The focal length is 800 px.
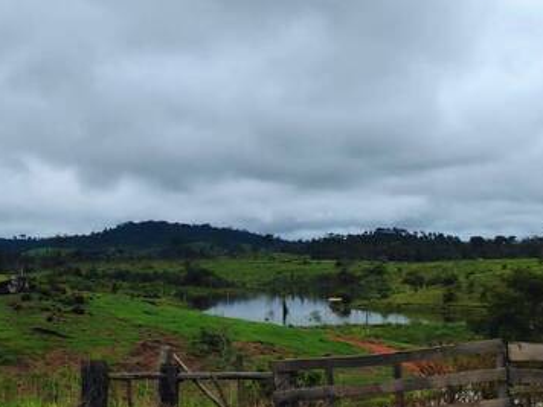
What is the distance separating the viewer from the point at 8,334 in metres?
38.7

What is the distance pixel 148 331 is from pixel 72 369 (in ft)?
35.3

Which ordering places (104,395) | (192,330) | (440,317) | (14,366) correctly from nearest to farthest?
(104,395) < (14,366) < (192,330) < (440,317)

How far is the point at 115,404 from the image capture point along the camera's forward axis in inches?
603

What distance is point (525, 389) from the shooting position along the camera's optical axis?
1342cm

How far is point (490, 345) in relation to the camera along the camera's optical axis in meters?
12.8

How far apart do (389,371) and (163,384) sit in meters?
27.8

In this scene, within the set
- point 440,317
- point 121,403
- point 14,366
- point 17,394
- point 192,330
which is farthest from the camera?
point 440,317

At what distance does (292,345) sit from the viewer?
1812 inches

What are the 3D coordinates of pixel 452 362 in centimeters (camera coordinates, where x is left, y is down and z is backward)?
(-341, 302, -1580)

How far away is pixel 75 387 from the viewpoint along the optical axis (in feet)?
72.0

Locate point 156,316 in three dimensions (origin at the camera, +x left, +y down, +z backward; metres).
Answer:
(7.28, 7.14, -50.09)

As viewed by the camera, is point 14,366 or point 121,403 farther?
point 14,366

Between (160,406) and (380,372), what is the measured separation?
2721 cm

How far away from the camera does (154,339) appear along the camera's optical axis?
140 feet

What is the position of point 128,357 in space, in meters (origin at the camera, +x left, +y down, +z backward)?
(6.94, 7.50, -38.51)

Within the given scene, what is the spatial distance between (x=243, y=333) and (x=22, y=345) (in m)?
15.0

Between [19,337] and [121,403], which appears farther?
[19,337]

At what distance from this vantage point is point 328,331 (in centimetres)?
6263

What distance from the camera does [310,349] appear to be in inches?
1808

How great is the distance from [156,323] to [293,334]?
9.07 m

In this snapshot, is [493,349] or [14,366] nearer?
[493,349]

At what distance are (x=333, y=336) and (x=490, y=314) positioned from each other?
44.4ft
